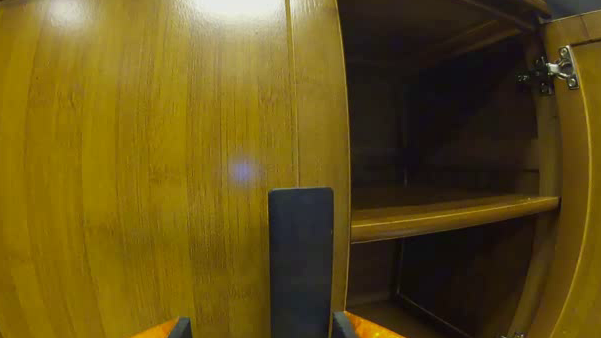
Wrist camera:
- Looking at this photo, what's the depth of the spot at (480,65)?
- 39.1cm
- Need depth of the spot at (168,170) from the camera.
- 15.9cm
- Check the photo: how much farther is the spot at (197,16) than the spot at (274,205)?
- 2.3cm
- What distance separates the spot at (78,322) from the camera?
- 13.8cm
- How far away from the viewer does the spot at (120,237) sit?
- 15.0cm
